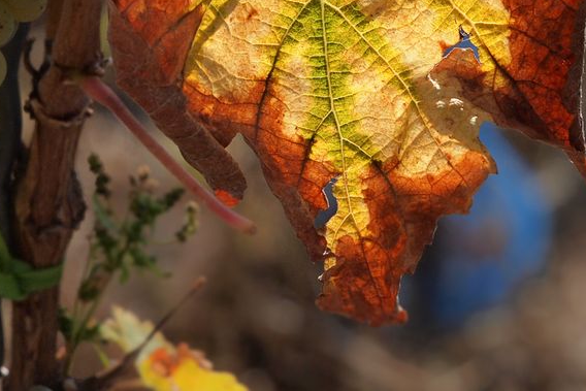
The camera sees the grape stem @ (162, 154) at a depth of 0.45 metres.
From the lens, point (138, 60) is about 0.38 metres away.
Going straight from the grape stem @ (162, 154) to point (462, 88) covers 0.09 metres.
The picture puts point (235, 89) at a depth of 0.40 metres.
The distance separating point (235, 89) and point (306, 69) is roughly 0.02 metres.
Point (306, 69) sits 0.41 metres from the camera.
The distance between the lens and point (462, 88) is 0.41 metres.
